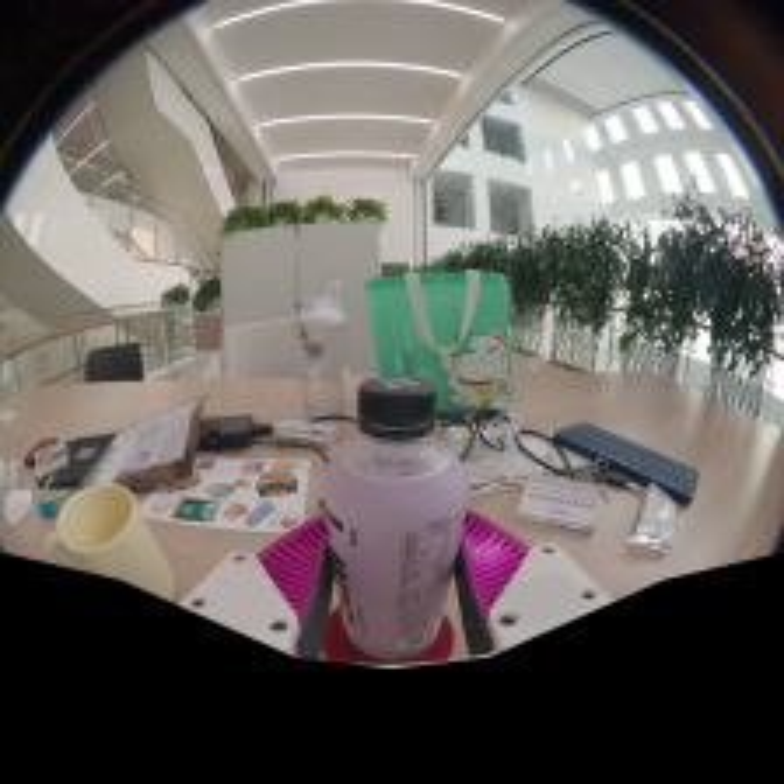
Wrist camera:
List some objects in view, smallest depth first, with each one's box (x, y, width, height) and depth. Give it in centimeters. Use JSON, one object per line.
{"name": "clear plastic bottle", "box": [322, 378, 147, 284], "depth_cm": 8.8}
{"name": "white card", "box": [518, 476, 84, 56], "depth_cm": 28.7}
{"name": "sticker sheet", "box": [144, 458, 168, 74], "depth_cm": 31.3}
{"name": "black power adapter", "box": [200, 416, 73, 36], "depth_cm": 40.8}
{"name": "clear plastic bottle", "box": [298, 280, 48, 136], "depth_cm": 47.4}
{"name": "green tote bag", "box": [364, 270, 150, 143], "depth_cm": 50.5}
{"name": "green plant", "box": [220, 206, 50, 28], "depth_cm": 235.6}
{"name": "green plant", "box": [161, 284, 28, 24], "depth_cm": 243.6}
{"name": "green plant", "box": [270, 200, 31, 24], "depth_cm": 251.4}
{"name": "green plant", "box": [301, 196, 45, 28], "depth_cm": 253.7}
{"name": "green plant", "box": [192, 276, 28, 36], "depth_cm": 256.2}
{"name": "green plant", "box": [346, 200, 42, 24], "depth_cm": 260.3}

